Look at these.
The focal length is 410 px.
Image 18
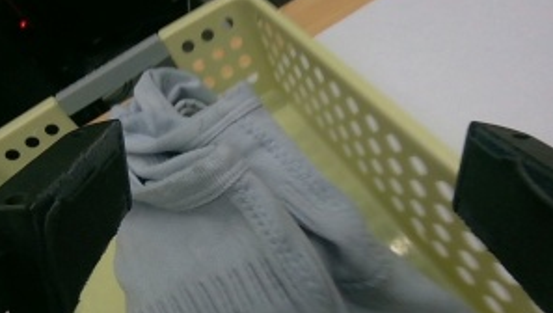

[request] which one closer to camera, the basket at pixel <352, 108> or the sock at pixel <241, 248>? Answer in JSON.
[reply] {"value": "sock"}
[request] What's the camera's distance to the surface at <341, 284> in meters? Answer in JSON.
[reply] {"value_m": 0.150}
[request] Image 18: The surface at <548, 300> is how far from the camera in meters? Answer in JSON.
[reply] {"value_m": 0.074}
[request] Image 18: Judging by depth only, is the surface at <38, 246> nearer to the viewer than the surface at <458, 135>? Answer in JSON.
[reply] {"value": true}
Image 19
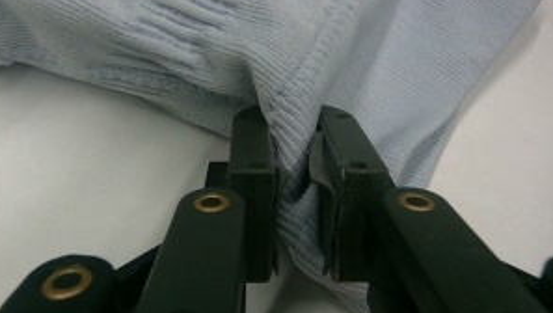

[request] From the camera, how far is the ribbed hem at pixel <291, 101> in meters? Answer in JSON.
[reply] {"value_m": 0.094}
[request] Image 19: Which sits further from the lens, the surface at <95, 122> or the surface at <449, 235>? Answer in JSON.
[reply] {"value": "surface at <95, 122>"}
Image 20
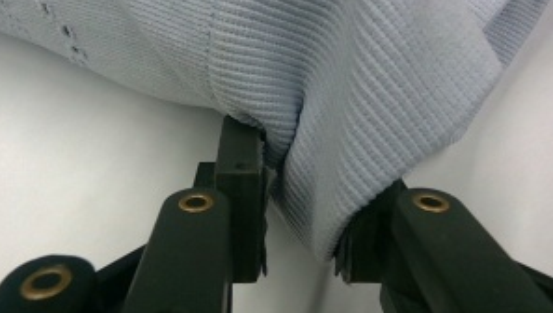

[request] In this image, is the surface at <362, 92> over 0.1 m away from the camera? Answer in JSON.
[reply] {"value": false}
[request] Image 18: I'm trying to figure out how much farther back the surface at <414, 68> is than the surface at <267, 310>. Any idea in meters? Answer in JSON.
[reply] {"value_m": 0.165}
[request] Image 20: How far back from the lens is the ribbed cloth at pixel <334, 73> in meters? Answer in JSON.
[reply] {"value_m": 0.083}
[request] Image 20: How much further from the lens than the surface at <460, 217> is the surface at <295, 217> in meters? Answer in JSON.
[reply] {"value_m": 0.026}
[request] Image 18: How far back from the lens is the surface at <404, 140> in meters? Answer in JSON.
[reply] {"value_m": 0.161}
